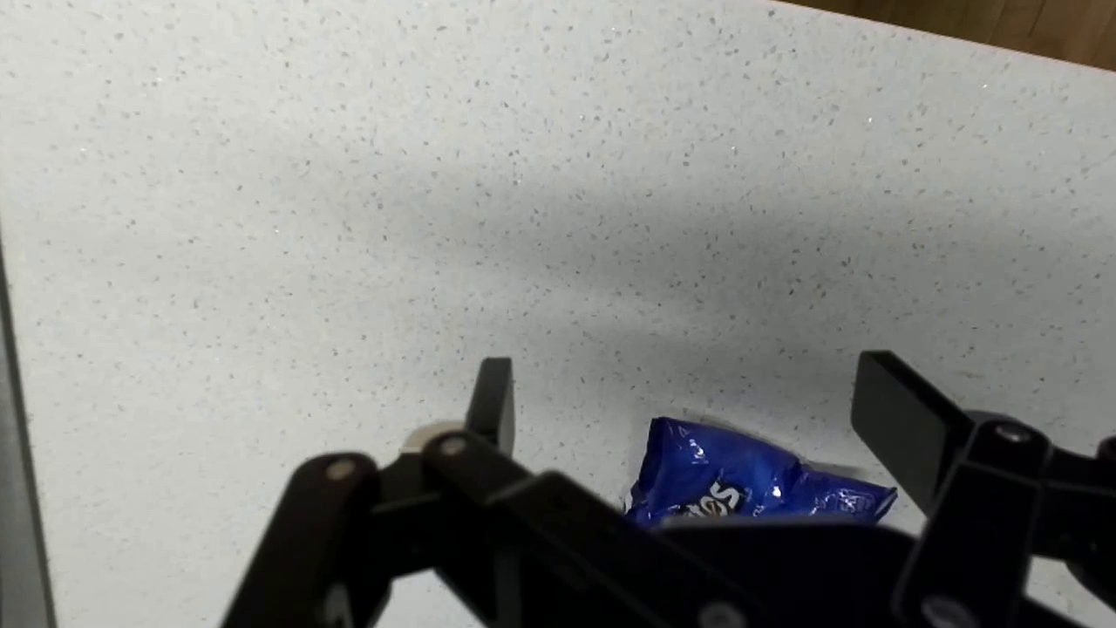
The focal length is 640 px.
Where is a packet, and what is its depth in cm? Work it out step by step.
Pixel: (732, 471)
Edges: (640, 468), (889, 510)
Apparent size = sqrt((889 - 640)**2 + (510 - 468)**2) = 253 px
True size ~ 14.0 cm
Distance from the camera = focal length * true size / apparent size = 640 * 14.0 / 253 = 35.4 cm
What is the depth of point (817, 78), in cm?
30.0
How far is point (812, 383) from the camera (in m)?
0.358
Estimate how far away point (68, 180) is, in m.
0.334
